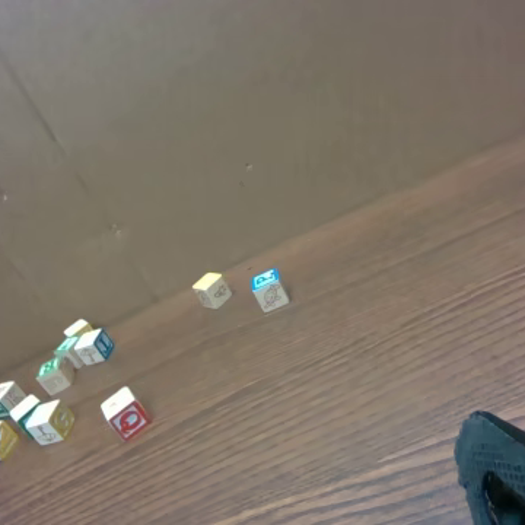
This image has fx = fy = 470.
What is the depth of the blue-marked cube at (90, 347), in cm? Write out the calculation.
Physical span ≈ 4.5 cm
Edge pixels: (76, 355), (110, 338)
Apparent span = sqrt((110 - 76)^2 + (355 - 338)^2) = 38 px
Depth = focal length * physical span / apparent span = 470 * 4.5 / 38 = 55.7 cm
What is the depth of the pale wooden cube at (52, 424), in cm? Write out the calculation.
Physical span ≈ 4.2 cm
Edge pixels: (36, 408), (65, 437)
Apparent span = sqrt((65 - 36)^2 + (437 - 408)^2) = 41 px
Depth = focal length * physical span / apparent span = 470 * 4.2 / 41 = 48.1 cm
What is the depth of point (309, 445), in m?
0.326
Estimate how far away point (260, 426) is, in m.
0.364
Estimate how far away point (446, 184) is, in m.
0.562
